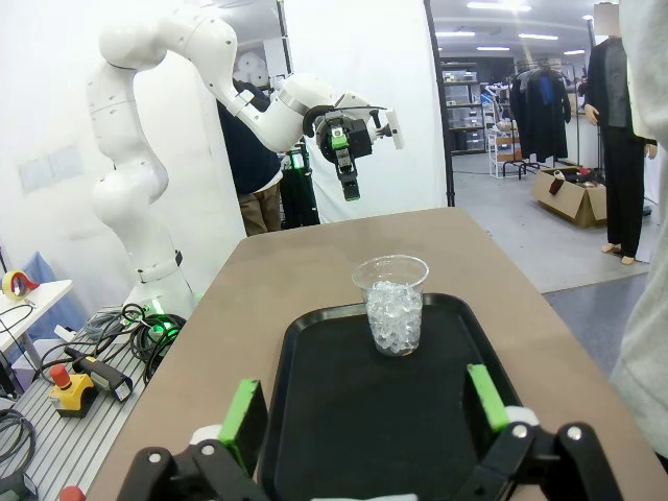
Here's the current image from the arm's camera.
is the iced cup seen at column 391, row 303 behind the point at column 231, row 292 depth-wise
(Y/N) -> N
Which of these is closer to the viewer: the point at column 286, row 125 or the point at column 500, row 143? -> The point at column 286, row 125
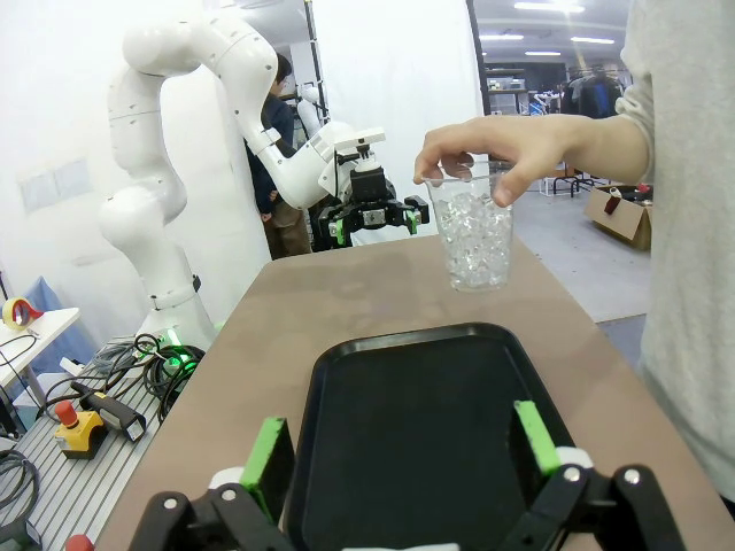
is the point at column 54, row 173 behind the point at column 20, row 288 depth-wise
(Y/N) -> N
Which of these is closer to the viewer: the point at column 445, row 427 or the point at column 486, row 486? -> The point at column 486, row 486
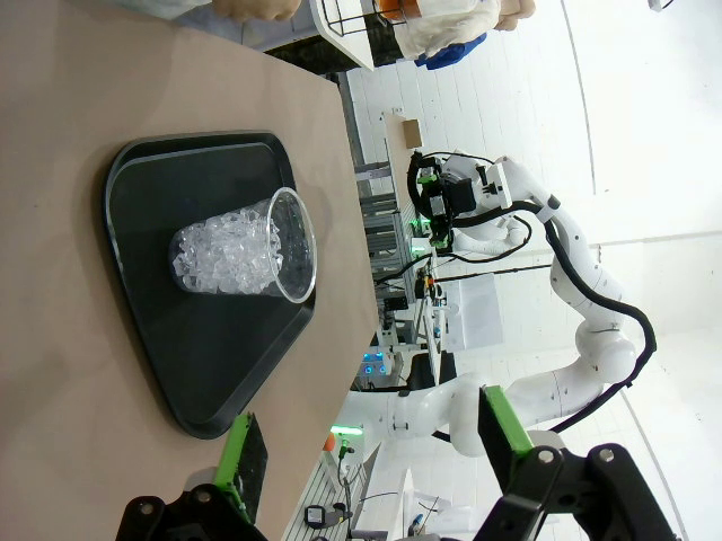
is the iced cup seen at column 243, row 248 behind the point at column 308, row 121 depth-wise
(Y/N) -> N
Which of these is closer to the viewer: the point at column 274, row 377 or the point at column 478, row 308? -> The point at column 274, row 377
